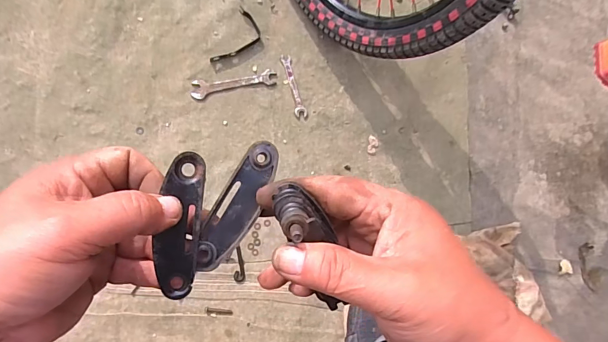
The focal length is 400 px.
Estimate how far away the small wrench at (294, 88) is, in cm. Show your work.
Edges: (282, 55), (303, 120)
Actual size across the view ≈ 12.5 cm
Size in the image = √((303 - 282)² + (120 - 55)²) = 68 px
Depth = focal length × actual size / size in the image = 400 × 12.5 / 68 = 73.5 cm
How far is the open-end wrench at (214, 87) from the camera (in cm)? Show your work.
Edges: (190, 91), (277, 78)
Actual size across the view ≈ 15.4 cm
Size in the image = √((277 - 190)² + (91 - 78)²) = 88 px
Depth = focal length × actual size / size in the image = 400 × 15.4 / 88 = 70.0 cm
